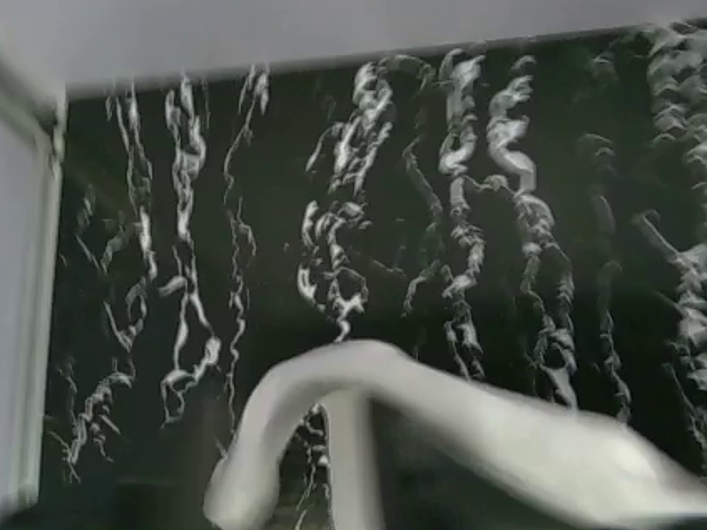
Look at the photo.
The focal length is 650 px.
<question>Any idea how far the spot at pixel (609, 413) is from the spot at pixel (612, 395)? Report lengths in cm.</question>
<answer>about 1.3 centimetres</answer>
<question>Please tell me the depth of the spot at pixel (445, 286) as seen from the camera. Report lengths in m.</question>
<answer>about 0.507 metres</answer>
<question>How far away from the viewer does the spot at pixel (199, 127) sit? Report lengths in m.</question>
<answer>about 0.581 metres</answer>
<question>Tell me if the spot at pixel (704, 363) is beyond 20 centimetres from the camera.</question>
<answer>yes</answer>
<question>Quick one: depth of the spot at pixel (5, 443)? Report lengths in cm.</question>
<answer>about 50.0 centimetres</answer>
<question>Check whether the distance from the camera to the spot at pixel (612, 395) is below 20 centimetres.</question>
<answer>no</answer>
